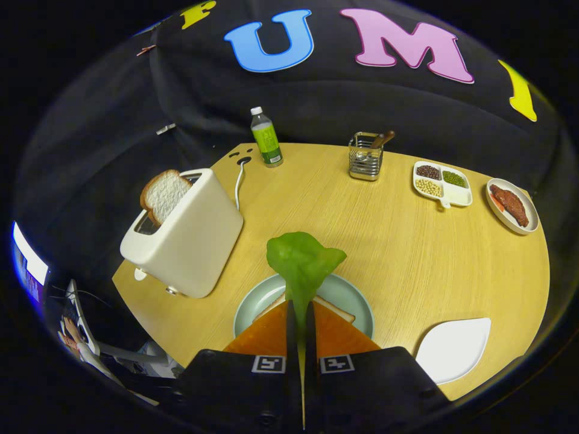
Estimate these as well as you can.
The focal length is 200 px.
**How far from the camera would you say the pale green plate seen at 352,295 is?**
256 millimetres.

**How far from the camera would you say the green label seen at 266,137 is?**
510 millimetres.

**How far from the camera would you say the wooden counter seen at 424,259 is?**
281 millimetres.

**How far from the camera would you say point 415,134 is?**
472 millimetres.

**How far from the camera would you say the cream toaster seen at 192,238 is?**
275 millimetres.

